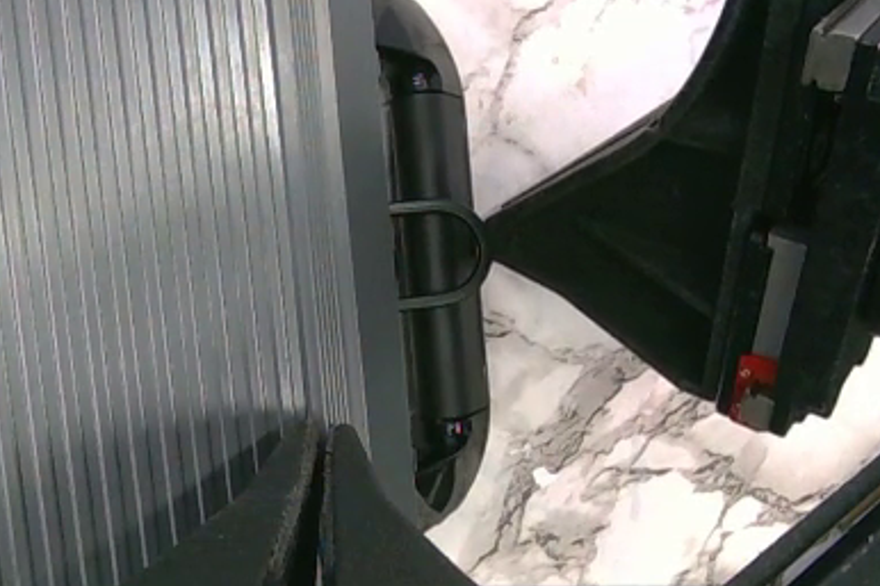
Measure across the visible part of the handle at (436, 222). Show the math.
Actual size ≈ 13.6 cm
Edges: (419, 6), (460, 504)
Size in pixels = √((460 − 419)² + (504 − 6)²) = 500 px
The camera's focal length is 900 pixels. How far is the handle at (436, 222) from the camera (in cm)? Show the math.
Distance = focal length × actual size / size in pixels = 900 × 13.6 / 500 = 24.5 cm
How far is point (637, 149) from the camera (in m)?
0.187
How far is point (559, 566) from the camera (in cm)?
28.5
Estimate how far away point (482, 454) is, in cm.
25.7
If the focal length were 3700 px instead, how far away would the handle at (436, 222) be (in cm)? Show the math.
Distance = focal length × actual size / size in pixels = 3700 × 13.6 / 500 = 100.6 cm
